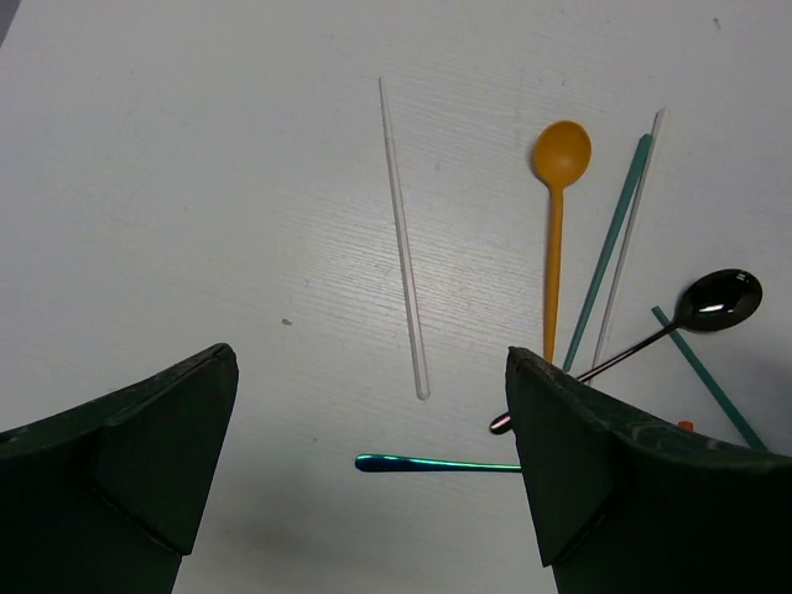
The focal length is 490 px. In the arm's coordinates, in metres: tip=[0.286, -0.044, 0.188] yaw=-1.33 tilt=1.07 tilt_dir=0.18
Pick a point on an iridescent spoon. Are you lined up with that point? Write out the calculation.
Iridescent spoon: at (369, 463)
Where the gripper would land if lowered vertically: (352, 373)
Error right in the picture: about 0.012 m
Error up in the picture: about -0.057 m
Picture right, in the arm's axes = (cos(yaw), sin(yaw)) = (cos(-1.33), sin(-1.33)) = (0.238, -0.971)
Picture up, in the arm's axes = (-sin(yaw), cos(yaw)) = (0.971, 0.238)
Move = error right * picture right + error up * picture up = 0.012 * (0.238, -0.971) + (-0.057) * (0.971, 0.238) = (-0.052, -0.025) m
Target = tip + move = (0.286, -0.044) + (-0.052, -0.025) = (0.234, -0.069) m
Distance to move = sqrt((-0.052)^2 + (-0.025)^2) = 0.058 m
Lined up (within 0.02 m)? 0.058 >= 0.02, so no
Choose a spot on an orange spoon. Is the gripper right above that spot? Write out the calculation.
Orange spoon: at (562, 151)
Where the gripper would land if lowered vertically: (352, 373)
Error right in the picture: about 0.147 m
Error up in the picture: about 0.157 m
Picture right, in the arm's axes = (cos(yaw), sin(yaw)) = (cos(-1.33), sin(-1.33)) = (0.238, -0.971)
Picture up, in the arm's axes = (-sin(yaw), cos(yaw)) = (0.971, 0.238)
Move = error right * picture right + error up * picture up = 0.147 * (0.238, -0.971) + 0.157 * (0.971, 0.238) = (0.187, -0.105) m
Target = tip + move = (0.286, -0.044) + (0.187, -0.105) = (0.473, -0.149) m
Distance to move = sqrt(0.187^2 + (-0.105)^2) = 0.214 m
Lined up (within 0.02 m)? 0.214 >= 0.02, so no
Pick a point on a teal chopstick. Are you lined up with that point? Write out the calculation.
Teal chopstick: at (715, 390)
Where the gripper would land if lowered vertically: (352, 373)
Error right in the picture: about 0.256 m
Error up in the picture: about -0.011 m
Picture right, in the arm's axes = (cos(yaw), sin(yaw)) = (cos(-1.33), sin(-1.33)) = (0.238, -0.971)
Picture up, in the arm's axes = (-sin(yaw), cos(yaw)) = (0.971, 0.238)
Move = error right * picture right + error up * picture up = 0.256 * (0.238, -0.971) + (-0.011) * (0.971, 0.238) = (0.050, -0.251) m
Target = tip + move = (0.286, -0.044) + (0.050, -0.251) = (0.336, -0.295) m
Distance to move = sqrt(0.050^2 + (-0.251)^2) = 0.256 m
Lined up (within 0.02 m)? 0.256 >= 0.02, so no
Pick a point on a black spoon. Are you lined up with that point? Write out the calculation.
Black spoon: at (722, 300)
Where the gripper would land if lowered vertically: (352, 373)
Error right in the picture: about 0.250 m
Error up in the picture: about 0.049 m
Picture right, in the arm's axes = (cos(yaw), sin(yaw)) = (cos(-1.33), sin(-1.33)) = (0.238, -0.971)
Picture up, in the arm's axes = (-sin(yaw), cos(yaw)) = (0.971, 0.238)
Move = error right * picture right + error up * picture up = 0.250 * (0.238, -0.971) + 0.049 * (0.971, 0.238) = (0.107, -0.231) m
Target = tip + move = (0.286, -0.044) + (0.107, -0.231) = (0.393, -0.275) m
Distance to move = sqrt(0.107^2 + (-0.231)^2) = 0.255 m
Lined up (within 0.02 m)? 0.255 >= 0.02, so no
